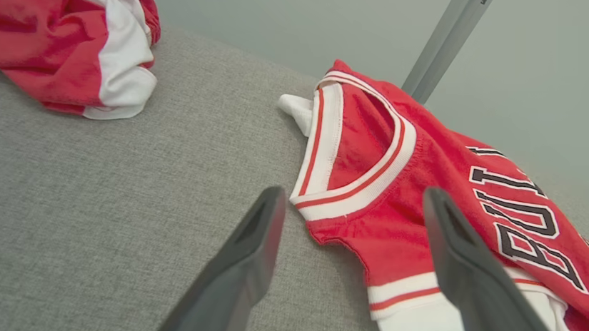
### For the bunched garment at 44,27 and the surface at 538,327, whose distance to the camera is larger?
I'd go with the bunched garment at 44,27.

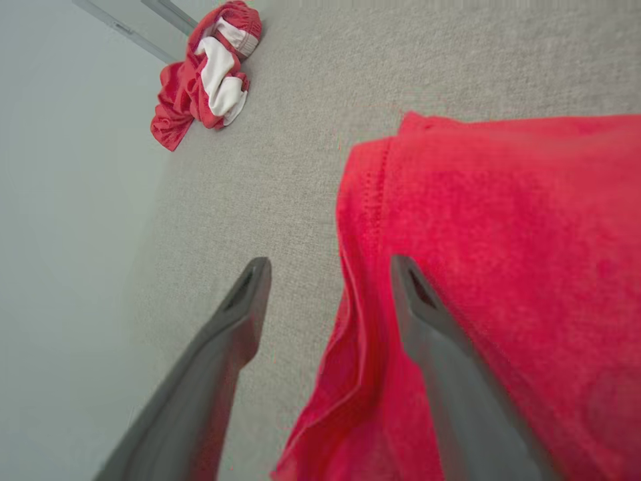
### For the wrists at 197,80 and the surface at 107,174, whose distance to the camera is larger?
I'd go with the surface at 107,174.

